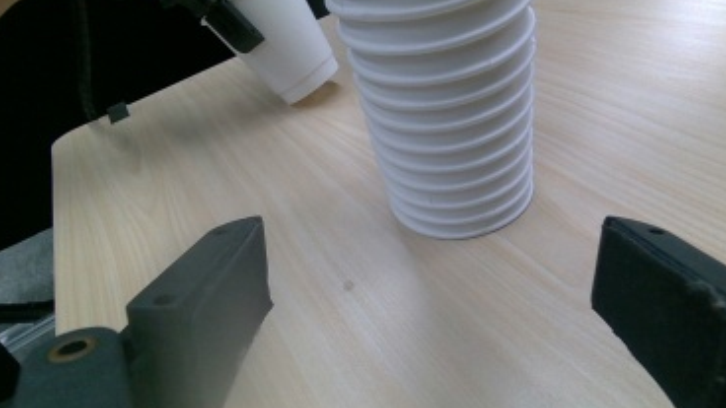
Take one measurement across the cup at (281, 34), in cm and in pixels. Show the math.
Actual size ~ 6.9 cm
Opposite edges: (239, 58), (313, 17)
Apparent size = sqrt((313 - 239)**2 + (58 - 17)**2) = 85 px
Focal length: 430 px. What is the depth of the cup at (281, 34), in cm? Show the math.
Distance = focal length * actual size / apparent size = 430 * 6.9 / 85 = 34.9 cm
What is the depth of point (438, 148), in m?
0.193
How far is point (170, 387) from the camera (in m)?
0.065
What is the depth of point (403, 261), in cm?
23.2
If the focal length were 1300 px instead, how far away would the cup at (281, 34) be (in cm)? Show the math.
Distance = focal length * actual size / apparent size = 1300 * 6.9 / 85 = 105.5 cm
